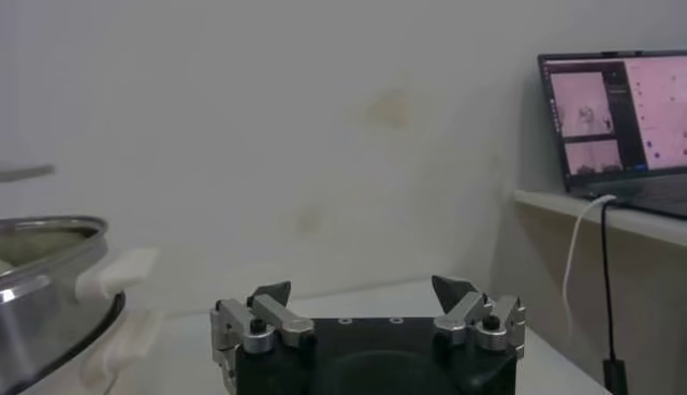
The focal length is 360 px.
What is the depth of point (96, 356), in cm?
26.1
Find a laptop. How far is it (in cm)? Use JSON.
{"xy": [616, 92], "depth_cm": 66.2}
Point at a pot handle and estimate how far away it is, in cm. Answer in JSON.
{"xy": [111, 277], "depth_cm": 26.9}
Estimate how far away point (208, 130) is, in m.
0.561
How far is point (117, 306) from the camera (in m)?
0.305
